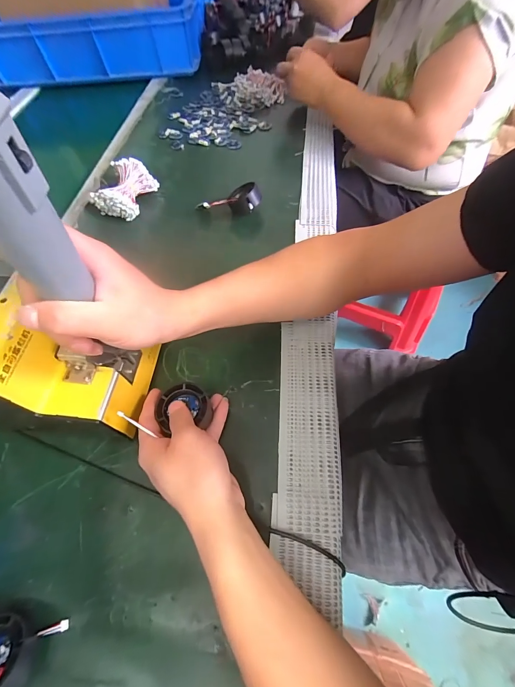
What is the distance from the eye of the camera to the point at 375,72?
2.046 feet

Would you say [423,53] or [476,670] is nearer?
[423,53]

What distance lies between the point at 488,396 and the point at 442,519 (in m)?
0.173

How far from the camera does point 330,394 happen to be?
13.58 inches

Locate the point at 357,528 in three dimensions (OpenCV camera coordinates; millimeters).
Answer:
(140, 258, 426)

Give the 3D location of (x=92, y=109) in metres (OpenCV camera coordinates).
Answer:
(-0.467, -0.662, 0.866)

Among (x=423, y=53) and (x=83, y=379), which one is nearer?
(x=83, y=379)

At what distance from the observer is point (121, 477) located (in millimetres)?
305

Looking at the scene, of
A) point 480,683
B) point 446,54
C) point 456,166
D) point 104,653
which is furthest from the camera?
point 480,683

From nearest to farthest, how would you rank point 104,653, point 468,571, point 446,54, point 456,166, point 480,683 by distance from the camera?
point 104,653 → point 468,571 → point 446,54 → point 456,166 → point 480,683

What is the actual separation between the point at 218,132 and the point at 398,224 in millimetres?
512

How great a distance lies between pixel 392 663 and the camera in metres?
0.620

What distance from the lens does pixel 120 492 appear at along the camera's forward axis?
0.296 m

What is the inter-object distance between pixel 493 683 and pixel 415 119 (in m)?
1.271

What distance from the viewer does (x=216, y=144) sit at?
0.621 m

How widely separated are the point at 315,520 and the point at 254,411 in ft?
0.382

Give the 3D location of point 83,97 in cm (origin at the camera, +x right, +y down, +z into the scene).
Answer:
(-47.1, -66.6, 82.8)

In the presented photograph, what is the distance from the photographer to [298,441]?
0.315m

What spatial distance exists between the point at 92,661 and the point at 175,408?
0.202 m

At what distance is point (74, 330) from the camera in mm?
190

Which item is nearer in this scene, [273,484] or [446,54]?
[273,484]

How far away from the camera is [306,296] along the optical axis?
31.2 cm

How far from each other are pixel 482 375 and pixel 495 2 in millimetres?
516
